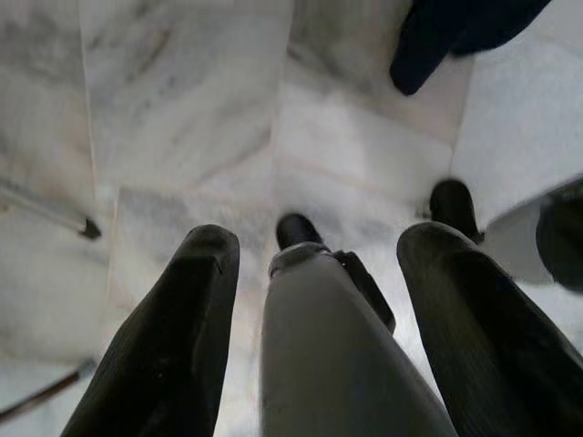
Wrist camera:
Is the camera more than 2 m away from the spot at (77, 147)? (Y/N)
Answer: N
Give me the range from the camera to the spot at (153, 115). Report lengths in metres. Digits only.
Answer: 0.619
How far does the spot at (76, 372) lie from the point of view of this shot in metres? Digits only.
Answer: 0.634
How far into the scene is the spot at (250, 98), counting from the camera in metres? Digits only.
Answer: 0.614
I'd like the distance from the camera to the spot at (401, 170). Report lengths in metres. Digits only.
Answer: 0.629
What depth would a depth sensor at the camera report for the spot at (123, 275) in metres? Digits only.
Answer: 0.647
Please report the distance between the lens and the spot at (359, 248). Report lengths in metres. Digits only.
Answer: 0.644
